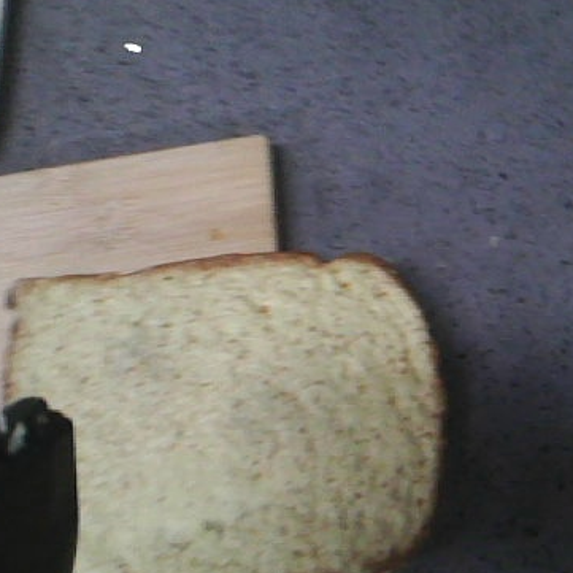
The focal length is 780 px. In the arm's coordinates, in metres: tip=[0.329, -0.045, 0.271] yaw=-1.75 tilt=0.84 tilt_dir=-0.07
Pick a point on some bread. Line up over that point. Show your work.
Bread: pixel (251, 399)
Spot straight below the gripper: (376, 541)
Gap right in the picture ~ -0.037 m
Gap up in the picture ~ 0.044 m
Picture right, in the arm's axes = (cos(yaw), sin(yaw)) = (cos(-1.75), sin(-1.75)) = (-0.178, -0.984)
Picture up, in the arm's axes = (-sin(yaw), cos(yaw)) = (0.984, -0.178)
Move = gap right * picture right + gap up * picture up = -0.037 * (-0.178, -0.984) + 0.044 * (0.984, -0.178) = (0.050, 0.029) m
Target = tip + move = (0.329, -0.045) + (0.050, 0.029) = (0.379, -0.016) m
Distance to move = sqrt(0.050**2 + 0.029**2) = 0.058 m
Lined up already (within 0.02 m)? 0.058 >= 0.02, so no
